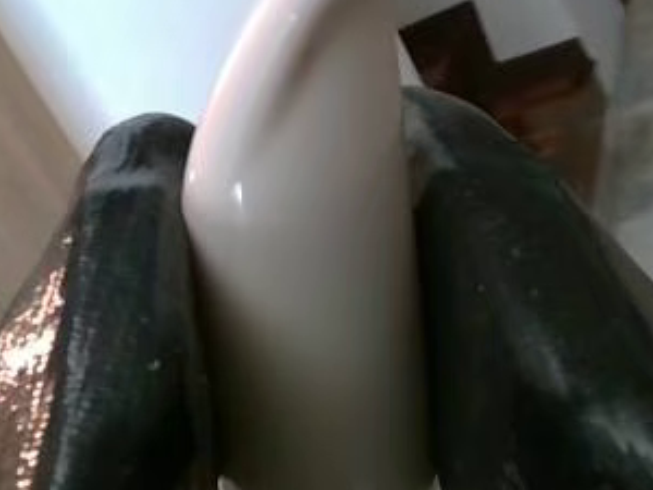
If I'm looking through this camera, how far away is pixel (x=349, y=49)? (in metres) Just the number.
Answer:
0.064
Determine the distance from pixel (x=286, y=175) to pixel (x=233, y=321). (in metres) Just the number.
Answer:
0.013
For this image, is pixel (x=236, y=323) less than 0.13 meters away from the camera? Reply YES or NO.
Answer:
YES
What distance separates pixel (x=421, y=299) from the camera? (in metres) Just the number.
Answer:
0.074
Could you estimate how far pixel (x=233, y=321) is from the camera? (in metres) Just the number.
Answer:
0.071
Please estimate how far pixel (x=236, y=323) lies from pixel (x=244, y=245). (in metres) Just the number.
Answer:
0.007
